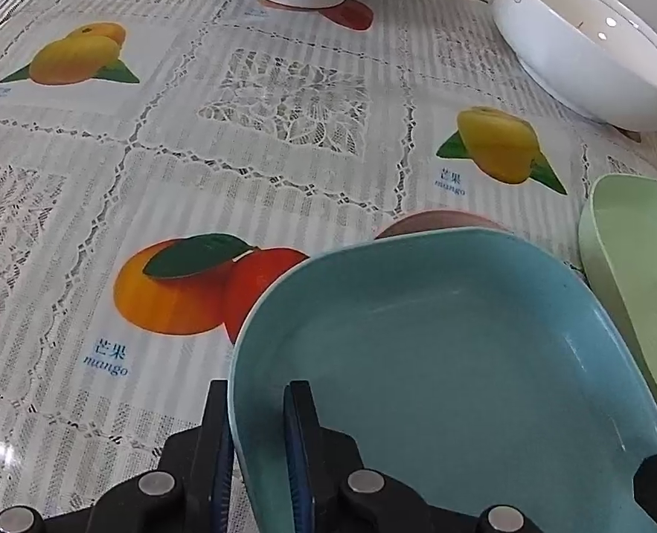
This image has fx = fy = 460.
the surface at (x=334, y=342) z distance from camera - 14.7 cm
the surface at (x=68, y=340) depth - 14.4 cm
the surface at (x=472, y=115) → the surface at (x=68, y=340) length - 23.2 cm
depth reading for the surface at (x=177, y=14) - 25.1 cm
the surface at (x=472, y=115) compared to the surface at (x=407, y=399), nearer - the surface at (x=407, y=399)
